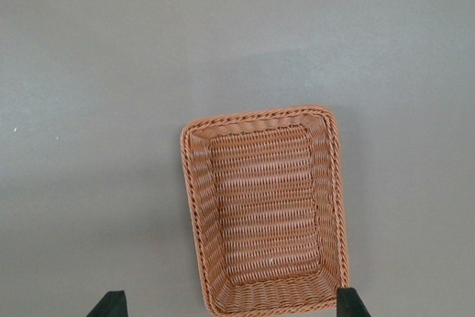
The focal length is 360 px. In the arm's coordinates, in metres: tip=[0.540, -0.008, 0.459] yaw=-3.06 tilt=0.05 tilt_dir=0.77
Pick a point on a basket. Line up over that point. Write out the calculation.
Basket: at (263, 177)
Spot straight below the gripper: (257, 163)
Gap right in the picture: about 0.010 m
Gap up in the picture: about -0.024 m
Picture right, in the arm's axes = (cos(yaw), sin(yaw)) = (cos(-3.06), sin(-3.06)) = (-0.997, -0.082)
Picture up, in the arm's axes = (-sin(yaw), cos(yaw)) = (0.082, -0.997)
Move = gap right * picture right + gap up * picture up = 0.010 * (-0.997, -0.082) + (-0.024) * (0.082, -0.997) = (-0.012, 0.023) m
Goal = tip + move = (0.540, -0.008) + (-0.012, 0.023) = (0.528, 0.015) m
Distance to move = sqrt((-0.012)^2 + 0.023^2) = 0.026 m
Lined up to begin with (within 0.02 m)? 0.026 >= 0.02, so no
